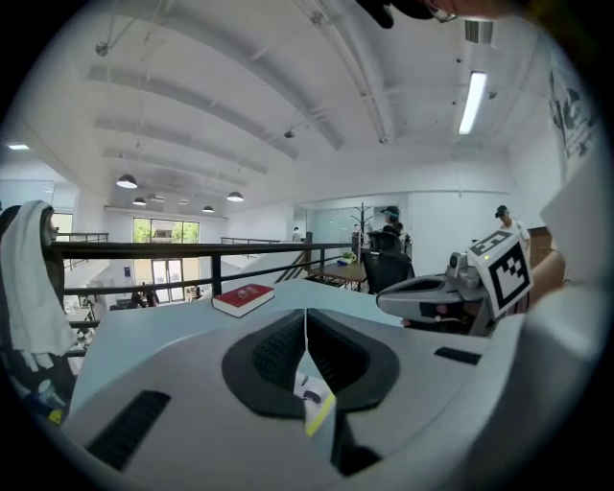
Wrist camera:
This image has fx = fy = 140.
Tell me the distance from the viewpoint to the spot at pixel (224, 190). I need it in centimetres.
Around 541.2 centimetres.
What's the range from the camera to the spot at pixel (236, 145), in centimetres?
Around 349.2 centimetres.
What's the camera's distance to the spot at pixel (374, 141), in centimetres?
Around 312.3 centimetres.
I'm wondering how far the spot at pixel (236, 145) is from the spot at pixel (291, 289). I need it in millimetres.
Around 4441 millimetres.
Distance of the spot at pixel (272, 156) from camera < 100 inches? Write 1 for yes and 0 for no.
0
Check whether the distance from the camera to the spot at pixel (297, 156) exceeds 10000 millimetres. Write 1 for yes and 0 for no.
0
